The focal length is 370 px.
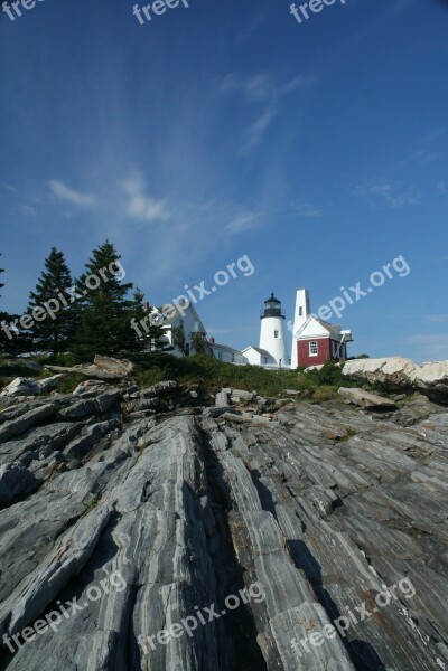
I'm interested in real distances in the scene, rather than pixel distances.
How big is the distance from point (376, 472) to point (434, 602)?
626 centimetres

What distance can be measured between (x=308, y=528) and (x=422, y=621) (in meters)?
2.78

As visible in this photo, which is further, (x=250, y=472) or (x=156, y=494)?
(x=250, y=472)

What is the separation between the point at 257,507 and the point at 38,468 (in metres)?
6.49

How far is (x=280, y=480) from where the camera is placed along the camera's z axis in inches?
452

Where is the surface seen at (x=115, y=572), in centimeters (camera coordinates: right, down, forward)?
(-166, 365, 576)

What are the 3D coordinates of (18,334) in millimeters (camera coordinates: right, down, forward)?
(-17466, -48, 31797)

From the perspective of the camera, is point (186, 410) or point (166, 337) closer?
point (186, 410)

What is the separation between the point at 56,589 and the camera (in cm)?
532

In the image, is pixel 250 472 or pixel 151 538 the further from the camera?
pixel 250 472

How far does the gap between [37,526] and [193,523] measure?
10.0ft

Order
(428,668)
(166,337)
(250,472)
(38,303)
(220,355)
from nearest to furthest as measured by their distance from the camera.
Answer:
1. (428,668)
2. (250,472)
3. (38,303)
4. (166,337)
5. (220,355)

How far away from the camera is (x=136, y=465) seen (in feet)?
35.0

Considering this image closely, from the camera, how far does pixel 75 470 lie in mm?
10531

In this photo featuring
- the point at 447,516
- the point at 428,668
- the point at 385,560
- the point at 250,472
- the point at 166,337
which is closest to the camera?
the point at 428,668

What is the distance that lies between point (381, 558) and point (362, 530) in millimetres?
1063

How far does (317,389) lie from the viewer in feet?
97.5

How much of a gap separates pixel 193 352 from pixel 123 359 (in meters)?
22.4

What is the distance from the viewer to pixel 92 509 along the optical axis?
8039 mm

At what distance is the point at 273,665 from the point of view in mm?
5207

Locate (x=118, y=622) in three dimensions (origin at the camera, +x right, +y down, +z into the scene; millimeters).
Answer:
(-1379, 3743, 4875)

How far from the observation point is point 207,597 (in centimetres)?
588

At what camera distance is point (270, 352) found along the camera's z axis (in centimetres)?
5731
